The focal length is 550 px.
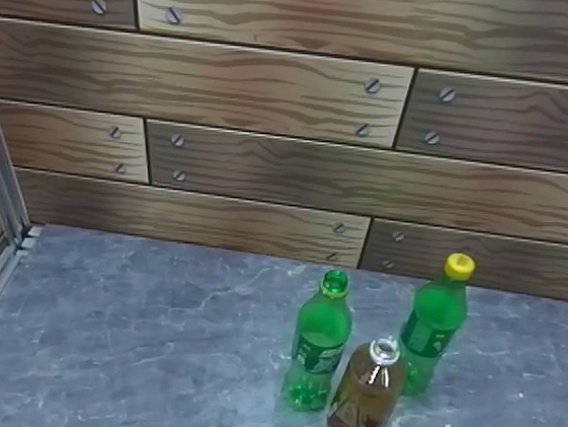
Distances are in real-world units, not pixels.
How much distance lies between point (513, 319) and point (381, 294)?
0.21 metres

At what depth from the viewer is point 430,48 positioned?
2.224ft

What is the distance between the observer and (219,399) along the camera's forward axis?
0.72 metres

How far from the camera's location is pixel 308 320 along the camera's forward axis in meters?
0.63

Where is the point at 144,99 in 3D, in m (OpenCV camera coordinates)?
(-0.194, -0.157, 0.761)

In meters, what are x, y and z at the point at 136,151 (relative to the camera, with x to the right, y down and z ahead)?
(-0.224, -0.094, 0.824)

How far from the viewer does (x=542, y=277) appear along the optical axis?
922 millimetres

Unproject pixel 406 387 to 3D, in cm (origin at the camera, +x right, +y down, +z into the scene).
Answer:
(16.9, 24.2, 76.5)

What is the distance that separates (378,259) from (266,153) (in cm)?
27.2

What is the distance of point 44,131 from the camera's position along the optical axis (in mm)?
822

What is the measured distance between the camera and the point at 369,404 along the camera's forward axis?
64.0 centimetres

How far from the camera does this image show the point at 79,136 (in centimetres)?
81.9

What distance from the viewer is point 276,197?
0.85 m

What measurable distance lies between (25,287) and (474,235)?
2.288ft

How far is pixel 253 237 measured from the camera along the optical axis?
0.91 meters
